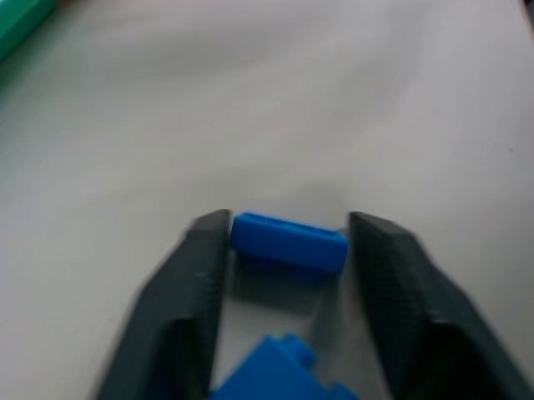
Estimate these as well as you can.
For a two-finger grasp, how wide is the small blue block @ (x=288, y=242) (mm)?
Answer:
Approximately 12 mm.
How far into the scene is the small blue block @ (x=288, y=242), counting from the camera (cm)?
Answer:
Approximately 9.1 cm.
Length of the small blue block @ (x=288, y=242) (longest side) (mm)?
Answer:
Approximately 33 mm.
